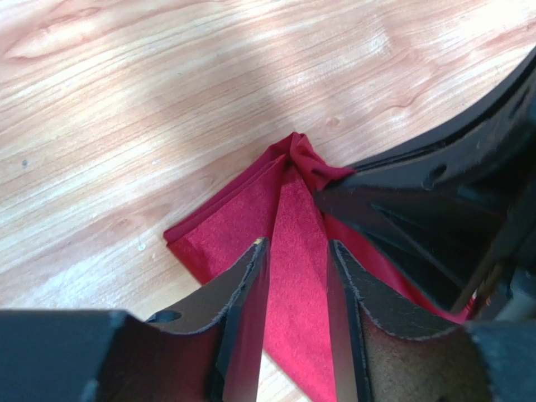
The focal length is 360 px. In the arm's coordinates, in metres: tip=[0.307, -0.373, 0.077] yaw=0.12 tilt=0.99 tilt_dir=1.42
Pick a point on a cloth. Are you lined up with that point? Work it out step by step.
Cloth: pixel (263, 207)
Spot straight below the gripper: (256, 243)
Offset right in the picture ~ 0.003 m
Offset up in the picture ~ 0.021 m
Picture right, in the arm's axes = (cos(yaw), sin(yaw)) = (cos(0.12), sin(0.12)) = (0.993, 0.120)
Picture up, in the arm's axes = (-sin(yaw), cos(yaw)) = (-0.120, 0.993)
Move = offset right * picture right + offset up * picture up = 0.003 * (0.993, 0.120) + 0.021 * (-0.120, 0.993) = (0.000, 0.021) m
New position = tip + move = (0.307, -0.373) + (0.000, 0.021) = (0.307, -0.352) m
Distance to move = sqrt(0.000**2 + 0.021**2) = 0.021 m
Lined up (within 0.02 m)? 0.021 >= 0.02, so no
